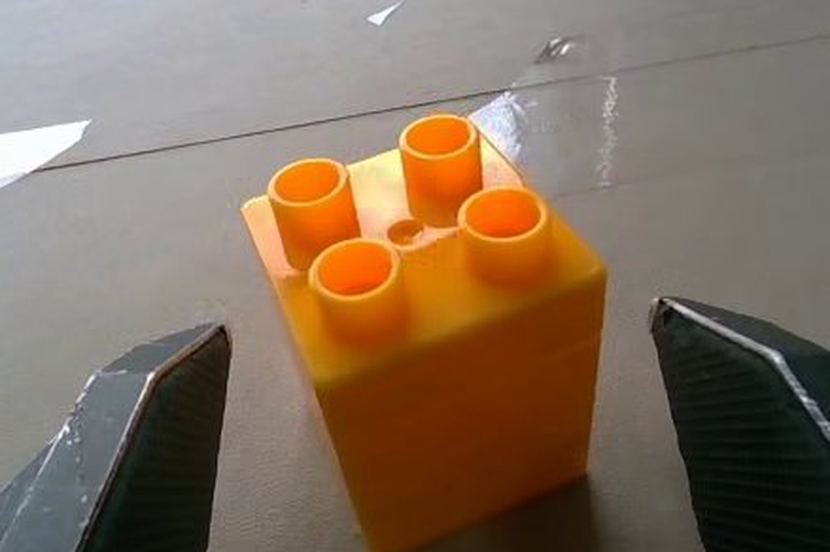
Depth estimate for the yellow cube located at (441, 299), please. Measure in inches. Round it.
3 in
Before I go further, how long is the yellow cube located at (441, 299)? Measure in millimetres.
52 mm
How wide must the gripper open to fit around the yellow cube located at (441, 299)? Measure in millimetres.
34 mm
